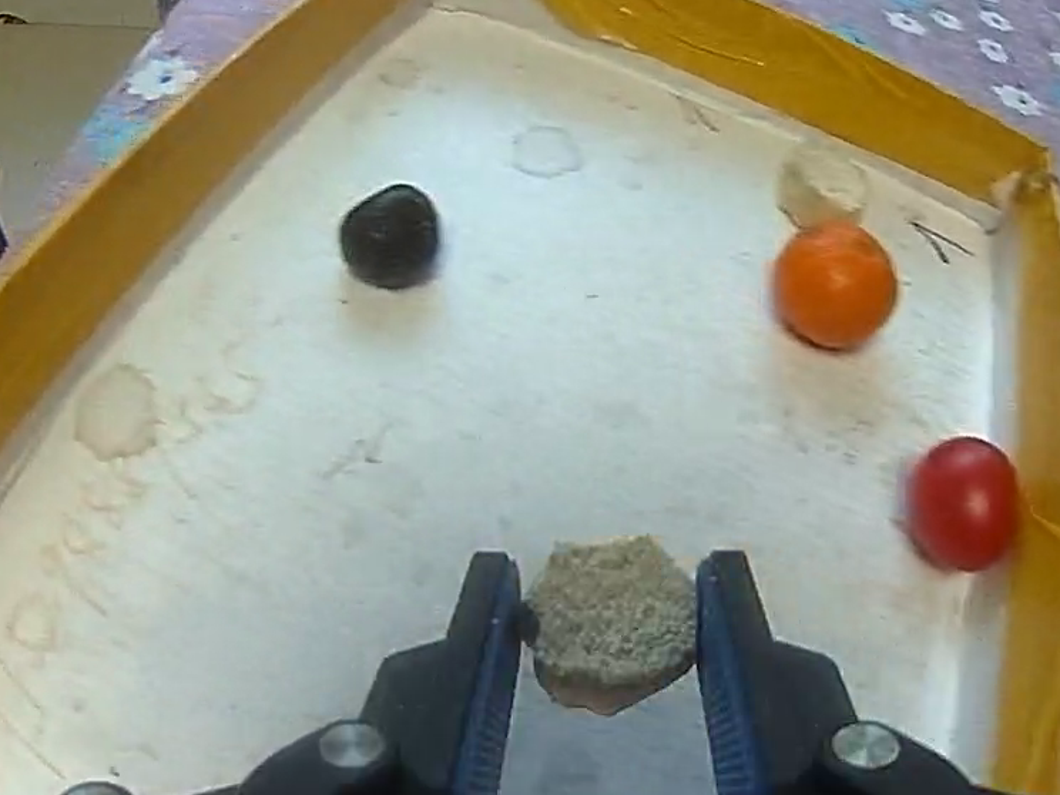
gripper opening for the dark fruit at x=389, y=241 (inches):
1.0
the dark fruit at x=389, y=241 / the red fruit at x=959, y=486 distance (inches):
5.9
